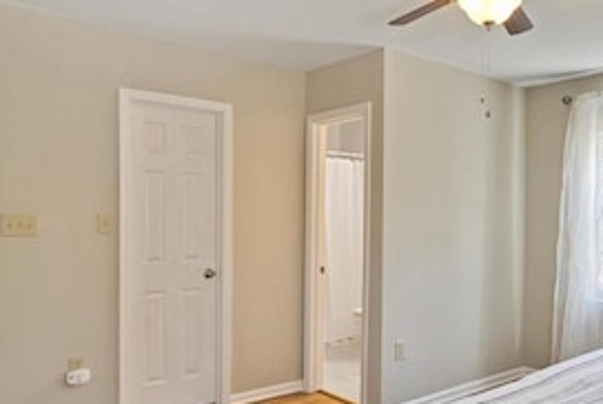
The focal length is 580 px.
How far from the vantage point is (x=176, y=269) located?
401 centimetres

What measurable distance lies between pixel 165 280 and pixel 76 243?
596 millimetres

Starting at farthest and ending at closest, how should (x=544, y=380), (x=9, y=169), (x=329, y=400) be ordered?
(x=329, y=400), (x=9, y=169), (x=544, y=380)

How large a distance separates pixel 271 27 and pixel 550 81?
2.35 m

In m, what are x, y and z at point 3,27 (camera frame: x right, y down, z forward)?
(-1.52, -0.91, 3.46)

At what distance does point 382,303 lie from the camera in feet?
12.3

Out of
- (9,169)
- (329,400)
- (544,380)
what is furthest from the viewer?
(329,400)

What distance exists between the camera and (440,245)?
13.4ft

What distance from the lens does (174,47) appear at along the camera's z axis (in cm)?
397

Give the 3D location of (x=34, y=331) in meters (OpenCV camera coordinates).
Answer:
(-1.42, 0.73, 3.50)

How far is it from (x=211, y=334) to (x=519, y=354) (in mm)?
2494

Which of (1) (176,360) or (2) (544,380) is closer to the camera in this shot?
(2) (544,380)

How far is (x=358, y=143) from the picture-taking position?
6.45 m

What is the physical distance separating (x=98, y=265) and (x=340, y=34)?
199 cm

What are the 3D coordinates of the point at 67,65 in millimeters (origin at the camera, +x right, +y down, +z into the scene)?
(-1273, -761, 3631)

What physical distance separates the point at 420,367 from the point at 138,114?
2.47 meters

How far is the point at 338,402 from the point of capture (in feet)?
13.6

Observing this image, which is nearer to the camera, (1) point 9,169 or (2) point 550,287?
(1) point 9,169

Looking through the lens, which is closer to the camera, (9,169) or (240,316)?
(9,169)

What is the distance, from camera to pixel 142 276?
3.89 m

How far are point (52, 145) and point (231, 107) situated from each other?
113cm

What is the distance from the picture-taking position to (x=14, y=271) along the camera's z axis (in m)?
3.47

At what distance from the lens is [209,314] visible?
412 centimetres
